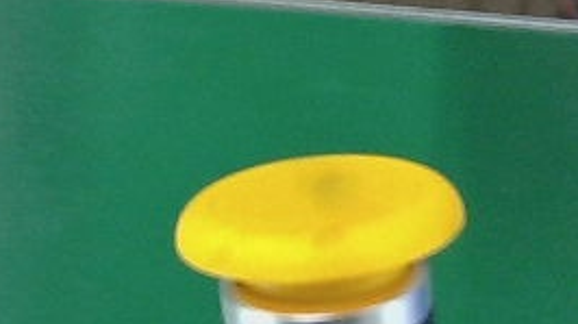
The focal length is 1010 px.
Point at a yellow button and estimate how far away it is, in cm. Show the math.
Position in the image: (324, 231)
Edge pixels: (177, 233), (457, 233)
Apparent size = 457 - 177 = 280 px
Physical size ≈ 4.2 cm
Depth = focal length * physical size / apparent size = 1010 * 4.2 / 280 = 15.2 cm
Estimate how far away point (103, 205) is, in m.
0.238
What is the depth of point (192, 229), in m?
0.151
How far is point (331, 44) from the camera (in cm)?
22.9
